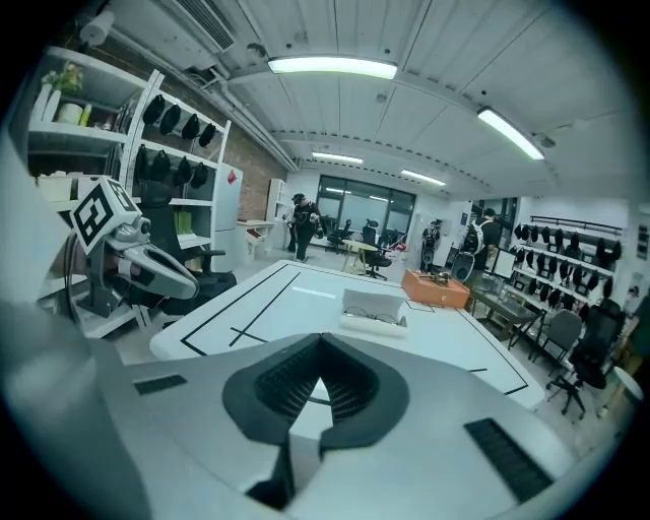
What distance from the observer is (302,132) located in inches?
112.96

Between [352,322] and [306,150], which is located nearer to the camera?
[352,322]

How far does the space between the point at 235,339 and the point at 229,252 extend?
7.327ft

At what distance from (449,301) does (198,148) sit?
2.820 metres

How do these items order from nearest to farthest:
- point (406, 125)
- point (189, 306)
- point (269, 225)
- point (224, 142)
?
point (189, 306) → point (224, 142) → point (406, 125) → point (269, 225)

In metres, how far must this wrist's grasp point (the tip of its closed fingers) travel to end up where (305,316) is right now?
0.250

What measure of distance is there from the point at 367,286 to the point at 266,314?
15.36 inches

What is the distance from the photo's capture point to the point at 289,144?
11.375 feet

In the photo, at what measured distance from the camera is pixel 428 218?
4.279 meters

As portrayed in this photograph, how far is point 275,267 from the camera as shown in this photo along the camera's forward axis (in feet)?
1.963

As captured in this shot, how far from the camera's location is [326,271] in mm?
655

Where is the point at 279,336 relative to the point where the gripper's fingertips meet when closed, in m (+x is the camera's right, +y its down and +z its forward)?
(-0.076, 0.095, 0.156)

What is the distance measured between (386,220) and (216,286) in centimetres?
474.4

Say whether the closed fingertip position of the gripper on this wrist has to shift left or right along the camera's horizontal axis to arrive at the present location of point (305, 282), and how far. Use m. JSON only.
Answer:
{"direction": "left", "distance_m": 0.058}

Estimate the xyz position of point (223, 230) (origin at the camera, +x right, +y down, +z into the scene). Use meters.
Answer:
(-1.342, -0.375, 1.824)

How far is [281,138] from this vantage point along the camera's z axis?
292.7 centimetres

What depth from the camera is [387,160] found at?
3470mm

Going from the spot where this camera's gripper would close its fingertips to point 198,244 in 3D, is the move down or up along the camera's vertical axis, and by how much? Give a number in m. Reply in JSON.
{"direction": "up", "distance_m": 0.199}

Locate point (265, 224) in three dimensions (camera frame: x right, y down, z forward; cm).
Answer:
(-119.8, -67.6, 298.5)

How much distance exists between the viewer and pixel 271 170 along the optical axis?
374.0 centimetres

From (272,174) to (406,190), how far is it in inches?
161.32

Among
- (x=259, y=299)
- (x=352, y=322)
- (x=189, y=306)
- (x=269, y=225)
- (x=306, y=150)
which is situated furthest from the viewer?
(x=306, y=150)

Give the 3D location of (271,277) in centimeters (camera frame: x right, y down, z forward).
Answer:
(-17.8, 6.8, 50.3)

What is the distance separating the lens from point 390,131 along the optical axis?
2252 millimetres

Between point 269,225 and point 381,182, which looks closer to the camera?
point 269,225

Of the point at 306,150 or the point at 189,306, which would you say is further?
the point at 306,150

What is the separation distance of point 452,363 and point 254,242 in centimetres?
278.3
